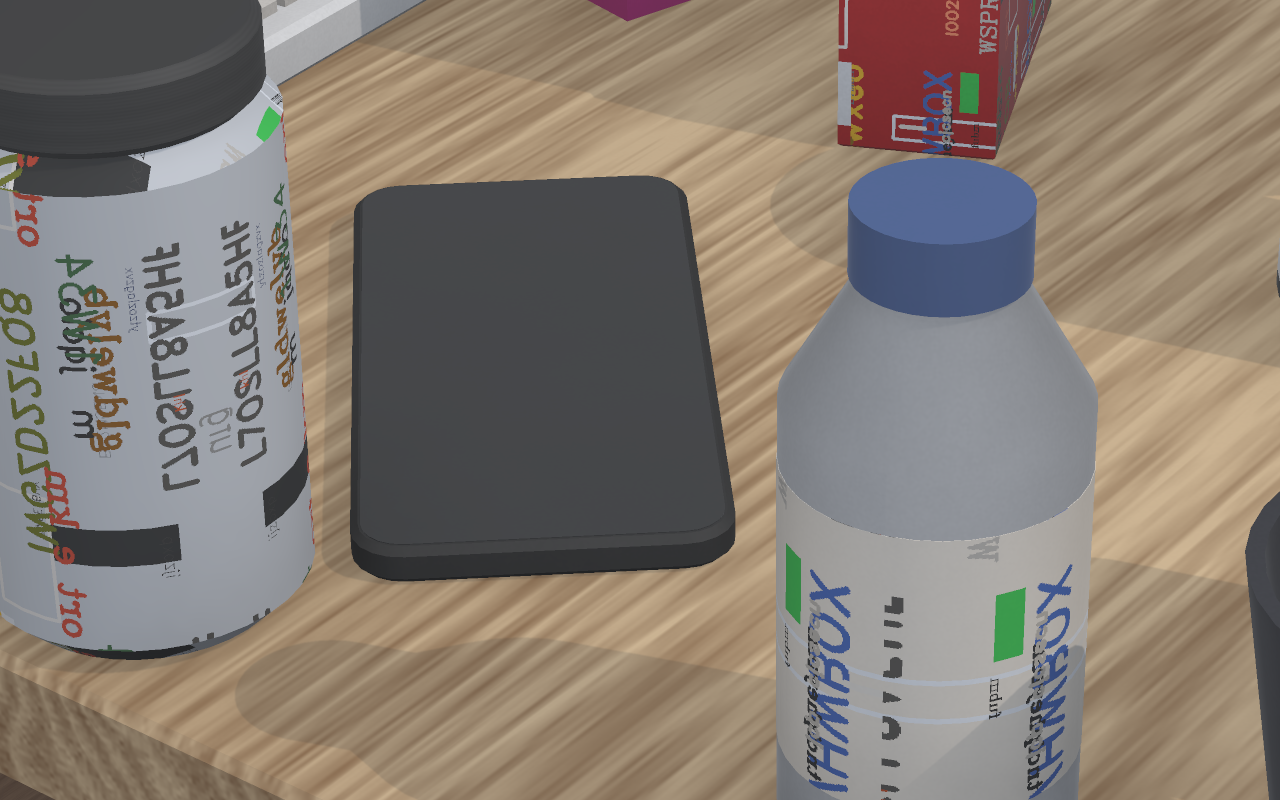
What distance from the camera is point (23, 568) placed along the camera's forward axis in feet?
2.260

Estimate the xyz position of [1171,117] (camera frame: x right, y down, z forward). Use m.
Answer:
(0.125, -0.067, 0.888)

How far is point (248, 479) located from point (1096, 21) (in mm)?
330

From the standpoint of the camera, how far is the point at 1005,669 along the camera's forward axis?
61.5 centimetres

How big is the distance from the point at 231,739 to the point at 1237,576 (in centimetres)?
19.4

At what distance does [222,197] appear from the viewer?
25.77 inches

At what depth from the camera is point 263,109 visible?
66.6cm

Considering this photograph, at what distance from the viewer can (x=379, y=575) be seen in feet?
2.360

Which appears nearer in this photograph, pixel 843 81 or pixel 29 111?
pixel 29 111

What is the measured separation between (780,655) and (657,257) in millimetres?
194

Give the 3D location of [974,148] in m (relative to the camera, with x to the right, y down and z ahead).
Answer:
(0.077, -0.058, 0.869)

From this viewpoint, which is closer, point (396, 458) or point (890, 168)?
point (890, 168)

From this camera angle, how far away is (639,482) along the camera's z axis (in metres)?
0.735

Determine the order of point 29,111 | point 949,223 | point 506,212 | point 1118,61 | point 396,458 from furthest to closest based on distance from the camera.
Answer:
1. point 1118,61
2. point 506,212
3. point 396,458
4. point 29,111
5. point 949,223

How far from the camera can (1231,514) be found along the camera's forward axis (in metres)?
0.736

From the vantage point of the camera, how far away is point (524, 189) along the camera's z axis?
84.4 centimetres

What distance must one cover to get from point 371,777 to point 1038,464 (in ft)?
0.465
